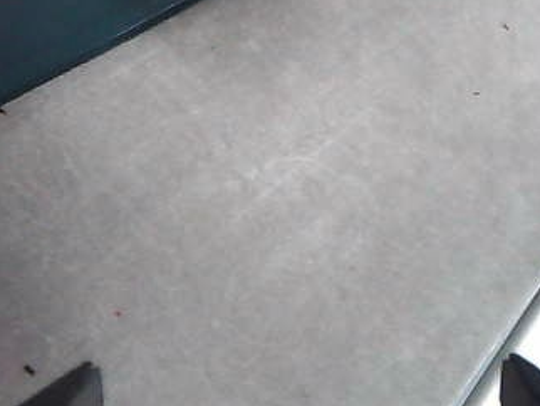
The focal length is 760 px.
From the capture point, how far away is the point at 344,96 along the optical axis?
44.9 cm

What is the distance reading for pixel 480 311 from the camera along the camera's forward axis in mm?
420

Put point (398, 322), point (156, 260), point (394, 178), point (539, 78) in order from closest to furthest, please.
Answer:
point (156, 260)
point (398, 322)
point (394, 178)
point (539, 78)

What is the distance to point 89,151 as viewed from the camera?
37.2 centimetres

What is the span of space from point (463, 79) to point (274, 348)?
23.5 centimetres

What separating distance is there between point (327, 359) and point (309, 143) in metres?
0.122

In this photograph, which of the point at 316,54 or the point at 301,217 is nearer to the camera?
the point at 301,217

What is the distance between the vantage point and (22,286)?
13.13 inches

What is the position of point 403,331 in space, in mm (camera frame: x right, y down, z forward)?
(70, 67, 397)

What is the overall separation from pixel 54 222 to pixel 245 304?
97 millimetres

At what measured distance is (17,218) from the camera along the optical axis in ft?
1.133

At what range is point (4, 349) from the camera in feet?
1.051

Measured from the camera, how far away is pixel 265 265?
382mm

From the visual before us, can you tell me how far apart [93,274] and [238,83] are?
140 mm

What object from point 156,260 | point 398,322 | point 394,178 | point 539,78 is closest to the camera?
point 156,260

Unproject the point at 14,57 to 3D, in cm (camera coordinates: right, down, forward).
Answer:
(-12.3, -7.0, 37.3)

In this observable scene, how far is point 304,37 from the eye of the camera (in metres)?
0.456

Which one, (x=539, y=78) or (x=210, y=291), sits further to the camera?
(x=539, y=78)

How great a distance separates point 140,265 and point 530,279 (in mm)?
232

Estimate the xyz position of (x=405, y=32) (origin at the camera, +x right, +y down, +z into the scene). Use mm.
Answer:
(88, -111, 493)

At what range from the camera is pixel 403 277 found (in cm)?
41.1

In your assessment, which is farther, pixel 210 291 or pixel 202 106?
pixel 202 106

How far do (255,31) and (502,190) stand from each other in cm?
18.0
